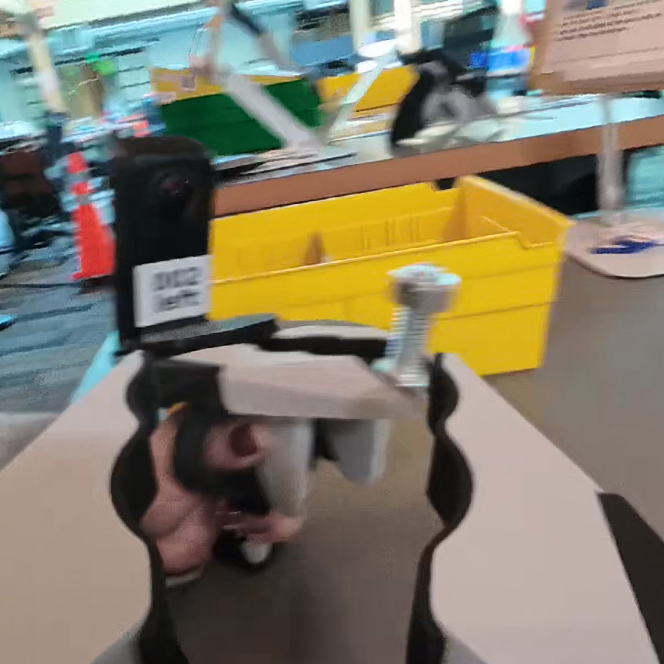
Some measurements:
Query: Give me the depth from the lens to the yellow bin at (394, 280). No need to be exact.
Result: 17 cm
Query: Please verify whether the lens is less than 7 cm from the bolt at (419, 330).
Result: No
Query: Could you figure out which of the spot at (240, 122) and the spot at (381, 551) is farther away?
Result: The spot at (240, 122)
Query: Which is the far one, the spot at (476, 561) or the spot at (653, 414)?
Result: The spot at (653, 414)
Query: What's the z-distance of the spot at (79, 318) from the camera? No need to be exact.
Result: 304 cm
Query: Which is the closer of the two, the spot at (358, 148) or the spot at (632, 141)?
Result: The spot at (632, 141)
